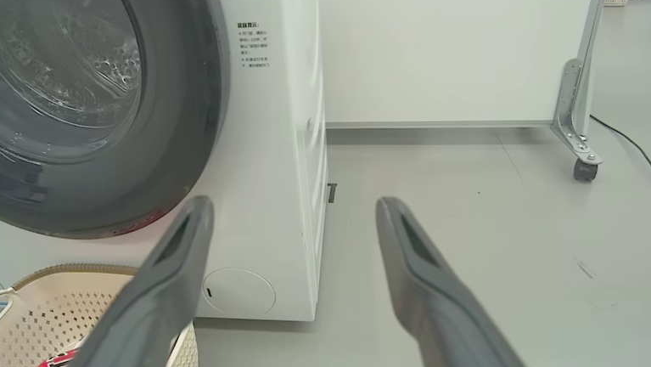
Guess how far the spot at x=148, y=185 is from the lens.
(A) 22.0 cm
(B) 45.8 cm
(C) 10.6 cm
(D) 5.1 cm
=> B
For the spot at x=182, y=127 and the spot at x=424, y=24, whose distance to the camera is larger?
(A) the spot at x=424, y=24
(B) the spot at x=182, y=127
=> A
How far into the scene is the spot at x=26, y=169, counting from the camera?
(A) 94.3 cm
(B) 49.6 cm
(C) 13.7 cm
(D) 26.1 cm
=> B
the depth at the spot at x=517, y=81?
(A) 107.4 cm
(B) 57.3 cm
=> A
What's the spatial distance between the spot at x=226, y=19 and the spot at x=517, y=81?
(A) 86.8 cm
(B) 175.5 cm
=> A
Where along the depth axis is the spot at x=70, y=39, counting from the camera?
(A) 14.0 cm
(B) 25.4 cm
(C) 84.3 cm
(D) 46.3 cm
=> D
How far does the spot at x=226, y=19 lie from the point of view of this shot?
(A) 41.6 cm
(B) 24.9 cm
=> A
